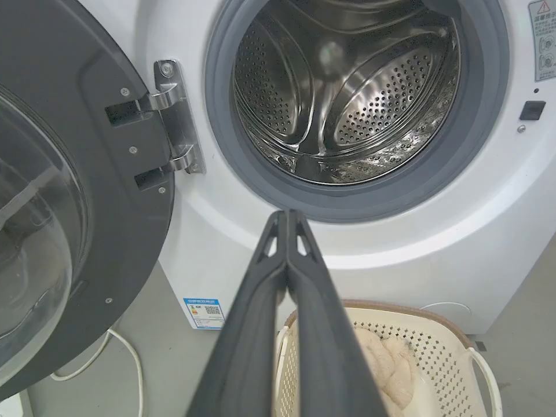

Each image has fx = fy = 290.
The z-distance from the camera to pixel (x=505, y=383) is 493 millimetres.
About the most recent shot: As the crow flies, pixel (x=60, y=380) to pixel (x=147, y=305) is 209 millimetres.
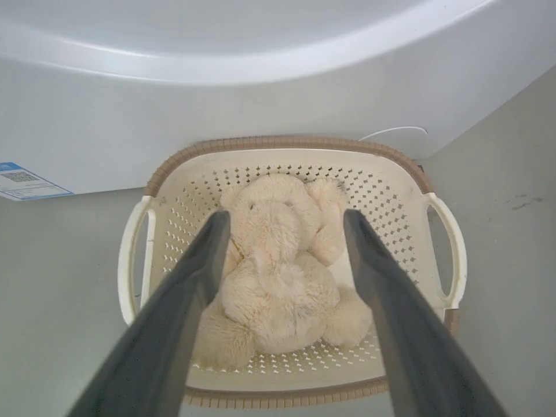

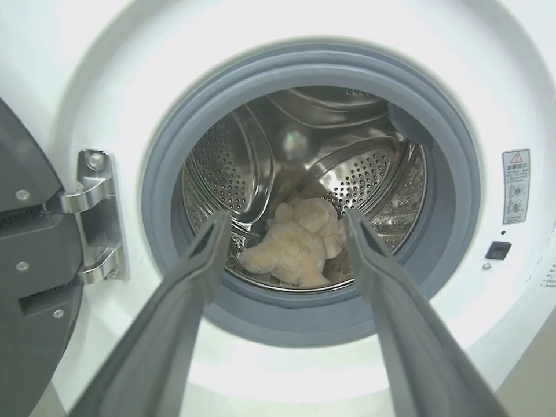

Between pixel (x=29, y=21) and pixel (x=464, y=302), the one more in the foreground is pixel (x=29, y=21).
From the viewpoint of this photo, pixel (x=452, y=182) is 262 millimetres away.
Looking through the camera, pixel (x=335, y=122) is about 605 millimetres away.
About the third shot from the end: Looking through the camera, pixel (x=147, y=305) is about 709 millimetres away.
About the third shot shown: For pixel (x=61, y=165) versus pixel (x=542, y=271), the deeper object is pixel (x=542, y=271).
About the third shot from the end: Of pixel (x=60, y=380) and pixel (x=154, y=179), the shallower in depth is pixel (x=154, y=179).
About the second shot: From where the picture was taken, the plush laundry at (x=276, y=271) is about 273 millimetres away.
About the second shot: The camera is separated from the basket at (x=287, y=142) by 300 millimetres.
